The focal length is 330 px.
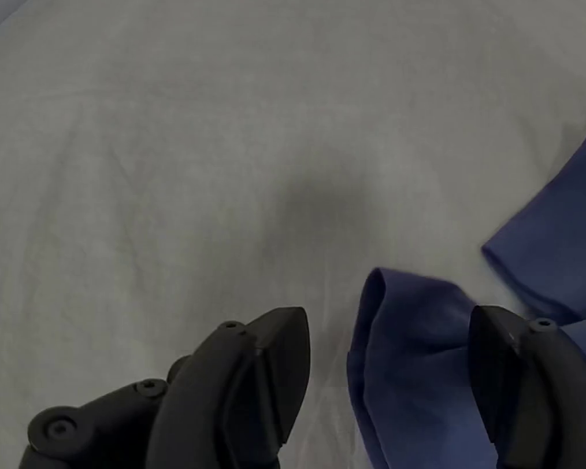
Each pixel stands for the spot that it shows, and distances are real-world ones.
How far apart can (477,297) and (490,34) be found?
225 millimetres

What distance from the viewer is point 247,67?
0.199 metres

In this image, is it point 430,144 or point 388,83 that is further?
point 388,83

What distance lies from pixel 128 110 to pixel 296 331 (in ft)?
0.577

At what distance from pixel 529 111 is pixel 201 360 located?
21.4 centimetres

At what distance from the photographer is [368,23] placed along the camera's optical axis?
215 millimetres

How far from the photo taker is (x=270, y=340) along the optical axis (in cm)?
9.3

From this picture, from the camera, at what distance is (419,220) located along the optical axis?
137 mm

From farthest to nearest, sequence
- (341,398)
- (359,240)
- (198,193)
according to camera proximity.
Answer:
(198,193) > (359,240) > (341,398)

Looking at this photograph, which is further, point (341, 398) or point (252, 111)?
point (252, 111)

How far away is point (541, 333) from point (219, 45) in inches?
10.05

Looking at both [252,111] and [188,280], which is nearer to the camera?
[188,280]

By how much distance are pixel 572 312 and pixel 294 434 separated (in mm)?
131

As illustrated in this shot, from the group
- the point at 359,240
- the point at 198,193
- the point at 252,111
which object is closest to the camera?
the point at 359,240

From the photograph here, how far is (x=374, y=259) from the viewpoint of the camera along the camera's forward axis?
0.132 metres

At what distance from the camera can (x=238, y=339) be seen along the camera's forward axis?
3.61 inches

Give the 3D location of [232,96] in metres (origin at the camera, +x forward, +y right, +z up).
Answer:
(0.187, -0.040, 0.080)

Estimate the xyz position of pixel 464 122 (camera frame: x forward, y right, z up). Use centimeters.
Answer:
(15.9, 9.5, 6.2)

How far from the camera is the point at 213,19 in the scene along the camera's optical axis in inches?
9.42

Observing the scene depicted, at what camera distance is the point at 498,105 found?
0.531 ft

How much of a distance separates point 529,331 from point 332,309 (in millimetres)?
71

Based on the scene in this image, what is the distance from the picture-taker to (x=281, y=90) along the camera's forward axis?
0.605 ft

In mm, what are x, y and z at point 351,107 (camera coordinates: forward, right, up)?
(172, 31, 71)
